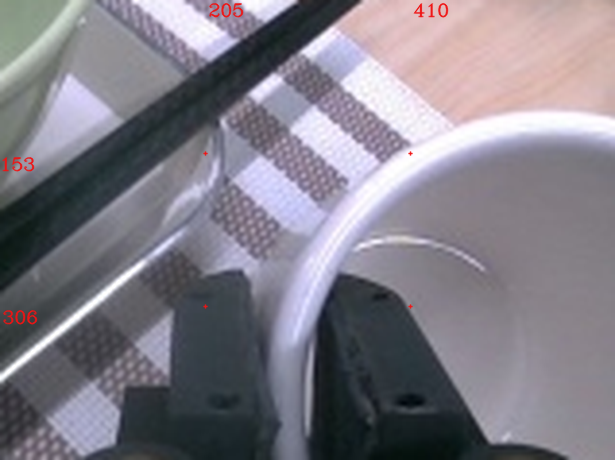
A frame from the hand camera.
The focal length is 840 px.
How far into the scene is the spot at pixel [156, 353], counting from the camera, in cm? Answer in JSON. {"estimate_cm": 15.9}
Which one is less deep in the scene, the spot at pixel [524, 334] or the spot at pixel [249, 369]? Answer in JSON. {"estimate": "spot at pixel [249, 369]"}
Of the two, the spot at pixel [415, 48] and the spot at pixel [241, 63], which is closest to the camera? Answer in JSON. {"estimate": "spot at pixel [241, 63]"}
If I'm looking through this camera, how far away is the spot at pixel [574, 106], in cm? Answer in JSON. {"estimate_cm": 24.2}
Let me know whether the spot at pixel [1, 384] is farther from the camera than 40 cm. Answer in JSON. {"estimate": false}
